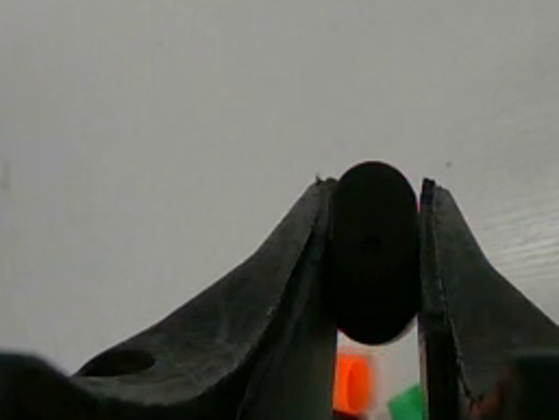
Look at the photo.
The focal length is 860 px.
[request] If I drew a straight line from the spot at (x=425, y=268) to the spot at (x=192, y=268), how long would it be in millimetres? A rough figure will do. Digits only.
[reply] 451
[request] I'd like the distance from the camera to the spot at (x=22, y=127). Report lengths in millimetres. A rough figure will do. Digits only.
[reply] 728
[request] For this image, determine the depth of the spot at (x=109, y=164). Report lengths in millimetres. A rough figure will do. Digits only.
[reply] 625
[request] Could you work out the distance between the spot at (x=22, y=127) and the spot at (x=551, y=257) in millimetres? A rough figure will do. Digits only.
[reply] 501
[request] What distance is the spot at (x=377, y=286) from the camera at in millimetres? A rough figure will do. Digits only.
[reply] 113
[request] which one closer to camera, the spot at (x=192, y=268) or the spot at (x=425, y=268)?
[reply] spot at (x=425, y=268)
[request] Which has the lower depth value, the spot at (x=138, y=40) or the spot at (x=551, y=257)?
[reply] spot at (x=551, y=257)
